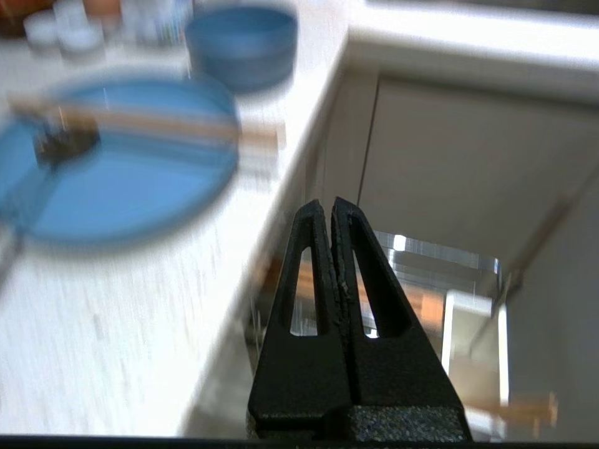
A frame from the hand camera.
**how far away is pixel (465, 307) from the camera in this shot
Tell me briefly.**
Roughly 567 mm from the viewpoint.

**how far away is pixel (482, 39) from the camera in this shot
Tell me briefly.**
Roughly 464 mm from the viewpoint.

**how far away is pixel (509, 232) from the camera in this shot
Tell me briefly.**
Roughly 695 mm from the viewpoint.

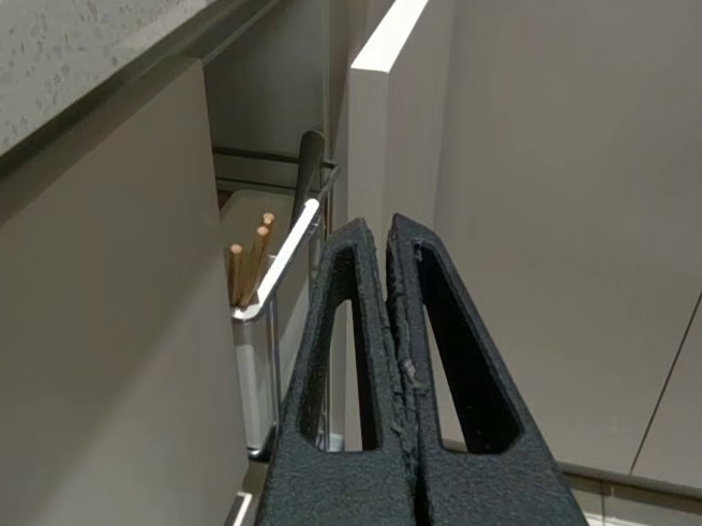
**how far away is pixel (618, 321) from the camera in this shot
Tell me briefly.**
Roughly 836 mm from the viewpoint.

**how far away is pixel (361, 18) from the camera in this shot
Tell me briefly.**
Roughly 685 mm from the viewpoint.

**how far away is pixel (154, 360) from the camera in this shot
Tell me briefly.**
Roughly 357 mm from the viewpoint.

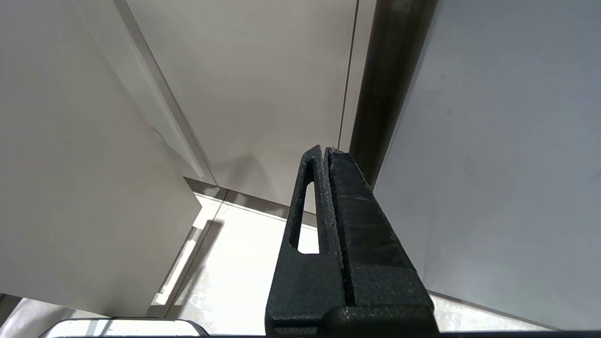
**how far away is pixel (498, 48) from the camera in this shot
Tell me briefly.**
Roughly 237 mm from the viewpoint.

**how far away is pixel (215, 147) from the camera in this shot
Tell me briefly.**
Roughly 662 mm from the viewpoint.

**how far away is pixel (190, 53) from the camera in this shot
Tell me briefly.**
Roughly 452 mm from the viewpoint.

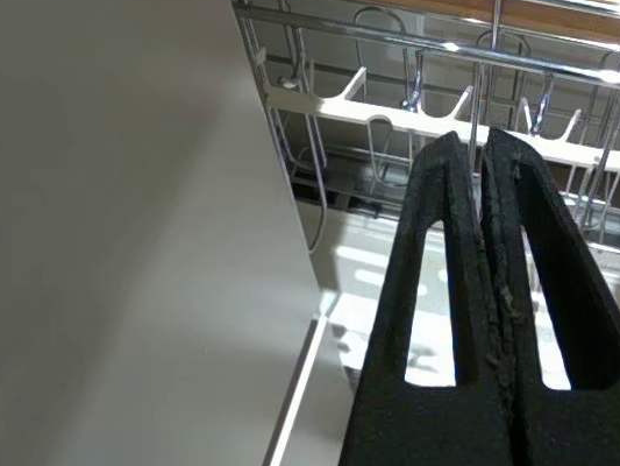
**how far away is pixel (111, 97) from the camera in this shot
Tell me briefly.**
Roughly 197 mm from the viewpoint.

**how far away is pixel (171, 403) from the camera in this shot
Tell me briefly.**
Roughly 275 mm from the viewpoint.

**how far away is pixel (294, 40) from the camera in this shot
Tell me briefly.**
Roughly 468 mm from the viewpoint.

